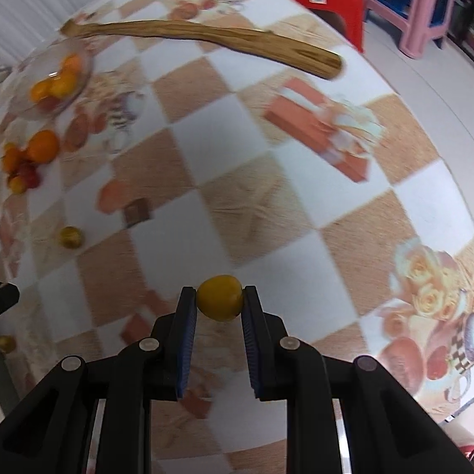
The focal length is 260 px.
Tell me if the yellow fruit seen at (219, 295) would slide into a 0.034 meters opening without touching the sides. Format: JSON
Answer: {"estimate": true}
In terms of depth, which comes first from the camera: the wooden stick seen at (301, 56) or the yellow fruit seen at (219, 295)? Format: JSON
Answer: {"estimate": "yellow fruit"}
